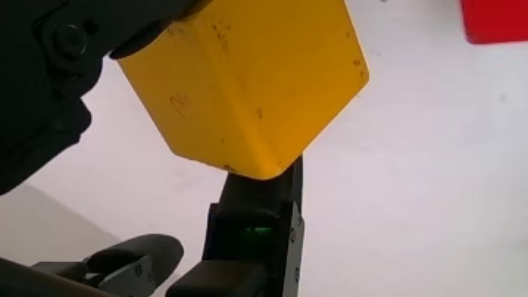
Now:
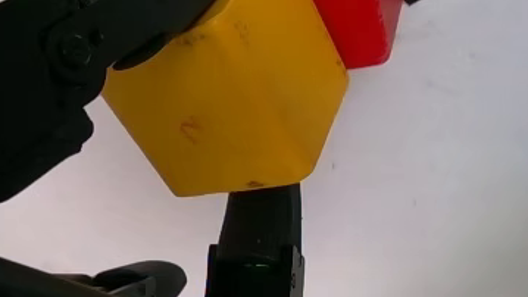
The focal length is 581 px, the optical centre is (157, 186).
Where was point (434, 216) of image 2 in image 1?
out of view
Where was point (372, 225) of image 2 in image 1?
out of view
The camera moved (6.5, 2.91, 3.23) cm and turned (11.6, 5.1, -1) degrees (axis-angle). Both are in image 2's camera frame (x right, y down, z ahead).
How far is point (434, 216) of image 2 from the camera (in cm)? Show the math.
Same point in image 1: out of view, so can't triangulate
Depth ≈ 27.4 cm
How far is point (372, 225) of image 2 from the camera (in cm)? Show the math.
Same point in image 1: out of view, so can't triangulate
Depth ≈ 29.4 cm
